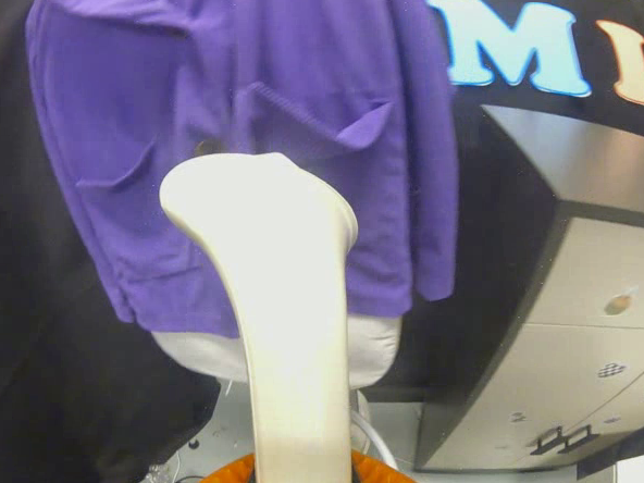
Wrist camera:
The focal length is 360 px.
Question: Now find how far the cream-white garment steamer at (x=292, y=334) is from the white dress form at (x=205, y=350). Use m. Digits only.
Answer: 0.34

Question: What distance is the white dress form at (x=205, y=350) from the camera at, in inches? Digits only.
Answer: 15

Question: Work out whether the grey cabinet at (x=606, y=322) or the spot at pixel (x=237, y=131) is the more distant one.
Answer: grey cabinet at (x=606, y=322)

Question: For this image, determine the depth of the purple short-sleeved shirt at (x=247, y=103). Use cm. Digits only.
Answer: 22

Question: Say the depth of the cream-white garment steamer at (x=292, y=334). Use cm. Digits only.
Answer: 11

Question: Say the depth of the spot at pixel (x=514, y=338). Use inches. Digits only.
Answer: 13

